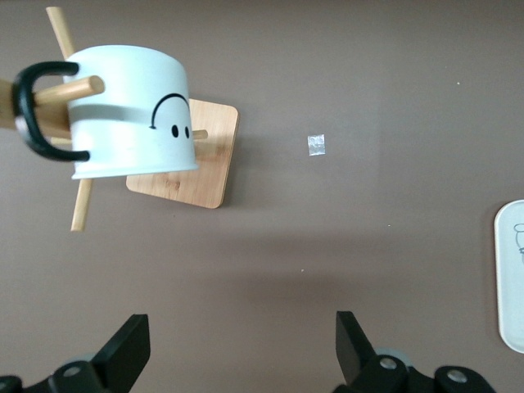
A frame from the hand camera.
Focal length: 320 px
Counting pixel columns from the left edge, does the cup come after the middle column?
No.
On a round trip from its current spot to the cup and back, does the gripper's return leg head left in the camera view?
No.
